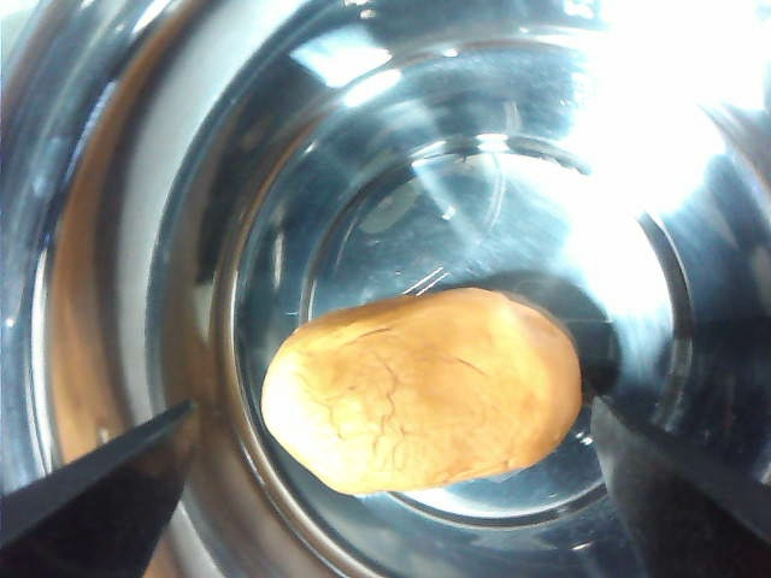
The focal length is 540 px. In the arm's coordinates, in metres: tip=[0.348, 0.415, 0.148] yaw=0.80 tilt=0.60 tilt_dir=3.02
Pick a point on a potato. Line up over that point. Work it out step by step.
Potato: at (422, 385)
Where the gripper would land: (410, 413)
Gap right in the picture ~ 0.004 m
Gap up in the picture ~ 0.006 m
Picture right, in the arm's axes = (cos(yaw), sin(yaw)) = (cos(0.80), sin(0.80)) = (0.697, 0.717)
Picture up, in the arm's axes = (-sin(yaw), cos(yaw)) = (-0.717, 0.697)
Move = gap right * picture right + gap up * picture up = 0.004 * (0.697, 0.717) + 0.006 * (-0.717, 0.697) = (-0.002, 0.007) m
Target = tip + move = (0.348, 0.415) + (-0.002, 0.007) = (0.346, 0.422) m
Length of the move = sqrt((-0.002)**2 + 0.007**2) = 0.007 m
Lined up before moving (within 0.02 m)? 0.007 < 0.02, so yes
